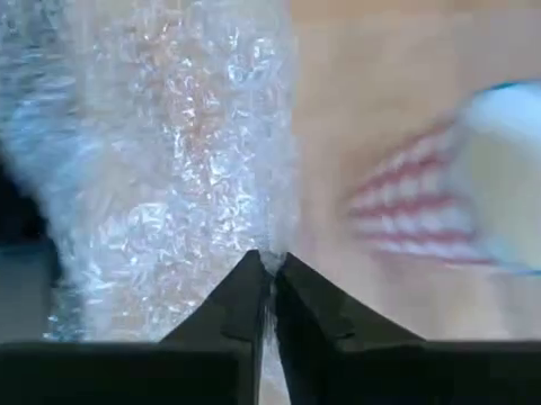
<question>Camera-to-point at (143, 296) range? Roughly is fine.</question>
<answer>~201 millimeters</answer>
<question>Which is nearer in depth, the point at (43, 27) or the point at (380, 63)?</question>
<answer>the point at (43, 27)</answer>
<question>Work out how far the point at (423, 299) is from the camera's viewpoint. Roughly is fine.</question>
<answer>~259 millimeters</answer>
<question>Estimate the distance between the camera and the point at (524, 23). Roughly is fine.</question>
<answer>~325 millimeters</answer>
